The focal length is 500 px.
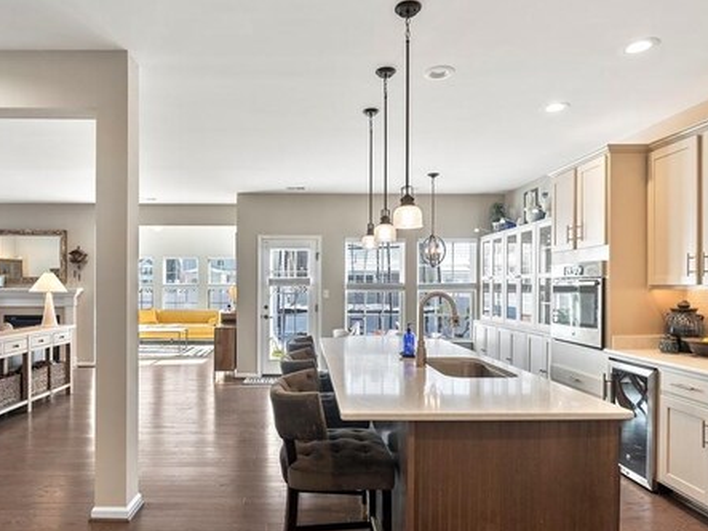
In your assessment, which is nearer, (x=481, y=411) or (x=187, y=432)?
(x=481, y=411)

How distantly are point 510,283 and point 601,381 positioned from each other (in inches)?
94.1

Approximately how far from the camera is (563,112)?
399 cm

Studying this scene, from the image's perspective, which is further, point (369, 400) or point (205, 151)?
point (205, 151)

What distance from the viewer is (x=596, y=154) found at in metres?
3.96

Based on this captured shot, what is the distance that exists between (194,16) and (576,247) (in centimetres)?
328

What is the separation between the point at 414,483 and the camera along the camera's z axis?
6.10 ft

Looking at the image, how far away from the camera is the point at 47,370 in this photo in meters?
5.29

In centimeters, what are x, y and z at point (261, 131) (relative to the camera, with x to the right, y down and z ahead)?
(-80, -113, 428)

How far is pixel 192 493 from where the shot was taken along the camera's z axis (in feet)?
9.95

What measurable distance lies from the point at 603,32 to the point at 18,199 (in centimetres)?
790

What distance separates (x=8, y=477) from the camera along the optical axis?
3.18m

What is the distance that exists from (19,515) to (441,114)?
3.83 metres

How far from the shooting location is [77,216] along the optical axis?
7818 mm

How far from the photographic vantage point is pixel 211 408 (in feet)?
16.9

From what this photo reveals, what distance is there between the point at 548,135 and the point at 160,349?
8213 mm

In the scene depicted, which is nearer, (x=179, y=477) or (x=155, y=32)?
(x=155, y=32)

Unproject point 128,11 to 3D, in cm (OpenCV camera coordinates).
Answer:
(-109, -122, 240)

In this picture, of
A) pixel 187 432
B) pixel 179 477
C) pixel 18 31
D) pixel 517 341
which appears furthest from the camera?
pixel 517 341

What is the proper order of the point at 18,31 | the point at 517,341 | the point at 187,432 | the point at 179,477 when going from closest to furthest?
the point at 18,31, the point at 179,477, the point at 187,432, the point at 517,341

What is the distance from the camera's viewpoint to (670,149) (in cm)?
363

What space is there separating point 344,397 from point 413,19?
6.11 ft

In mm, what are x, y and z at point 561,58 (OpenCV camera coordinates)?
(1181, -1182, 3040)
